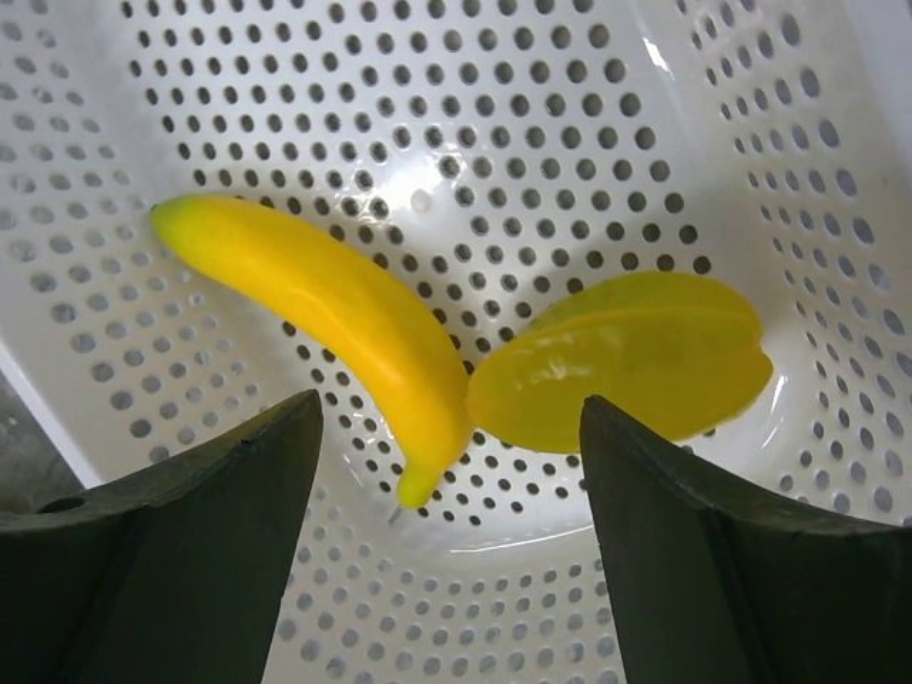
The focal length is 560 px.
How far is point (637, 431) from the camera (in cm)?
11.4
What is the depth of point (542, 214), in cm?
20.3
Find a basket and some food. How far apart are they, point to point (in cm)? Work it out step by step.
Basket: at (515, 153), depth ≈ 19.8 cm
Food: at (251, 248), depth ≈ 19.6 cm
Difference in the image plane ≈ 9.9 cm
Depth difference = 19.8 - 19.6 = 0.2 cm
Total distance = √(difference in the image plane² + depth difference²) = √(9.9² + 0.2²) = 9.9 cm
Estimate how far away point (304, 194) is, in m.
0.22
